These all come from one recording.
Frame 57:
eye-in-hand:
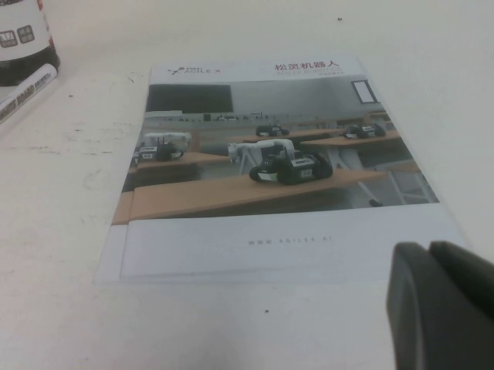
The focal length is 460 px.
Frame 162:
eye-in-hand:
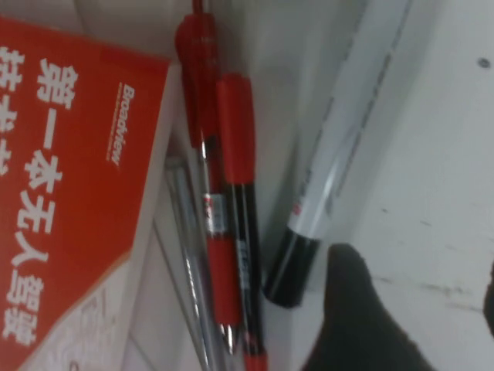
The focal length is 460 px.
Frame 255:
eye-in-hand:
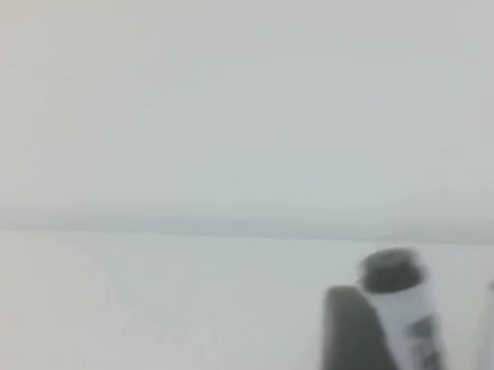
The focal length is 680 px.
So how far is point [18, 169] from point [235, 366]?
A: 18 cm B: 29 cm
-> B
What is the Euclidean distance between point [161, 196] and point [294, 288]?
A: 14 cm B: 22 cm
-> A
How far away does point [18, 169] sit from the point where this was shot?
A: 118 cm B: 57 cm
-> B
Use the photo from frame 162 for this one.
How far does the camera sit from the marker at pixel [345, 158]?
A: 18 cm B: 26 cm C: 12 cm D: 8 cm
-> A
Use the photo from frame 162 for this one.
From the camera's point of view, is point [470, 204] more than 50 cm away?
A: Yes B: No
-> B
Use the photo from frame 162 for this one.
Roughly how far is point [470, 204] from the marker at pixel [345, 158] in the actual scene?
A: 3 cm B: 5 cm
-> B
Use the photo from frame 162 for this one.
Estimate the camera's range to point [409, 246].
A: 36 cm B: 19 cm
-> B
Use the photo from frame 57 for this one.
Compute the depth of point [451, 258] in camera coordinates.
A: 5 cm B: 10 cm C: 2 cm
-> B
